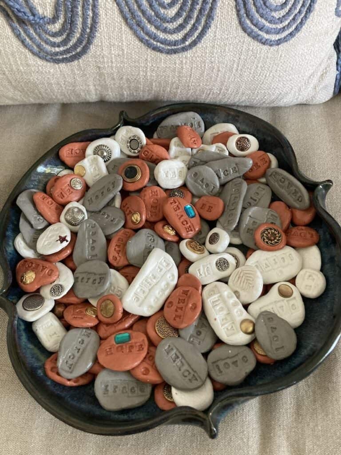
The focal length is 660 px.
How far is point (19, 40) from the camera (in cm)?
62.9
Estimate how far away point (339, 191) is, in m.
0.663
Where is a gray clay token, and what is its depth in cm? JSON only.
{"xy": [120, 390], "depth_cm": 54.2}
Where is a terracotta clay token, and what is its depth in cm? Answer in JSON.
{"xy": [123, 351], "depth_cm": 54.9}
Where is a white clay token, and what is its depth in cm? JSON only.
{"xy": [152, 284], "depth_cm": 58.1}
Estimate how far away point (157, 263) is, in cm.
58.8
